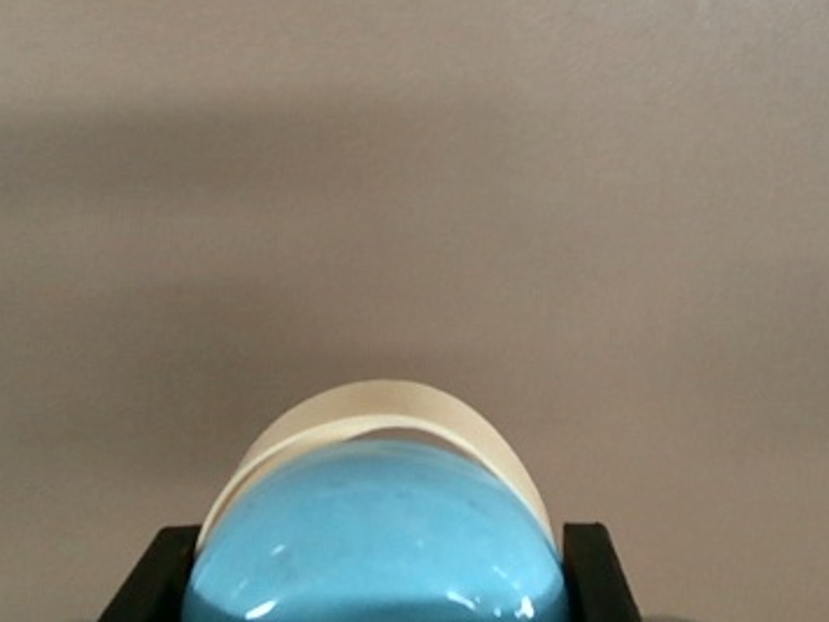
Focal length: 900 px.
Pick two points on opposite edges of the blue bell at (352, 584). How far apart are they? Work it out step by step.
True size ~ 5.3 cm
Endpoints: (187, 584), (564, 584)
Apparent size = 564 - 187 = 377 px
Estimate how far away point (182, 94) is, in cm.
29.1
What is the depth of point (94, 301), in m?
0.305
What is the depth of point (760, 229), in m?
0.298
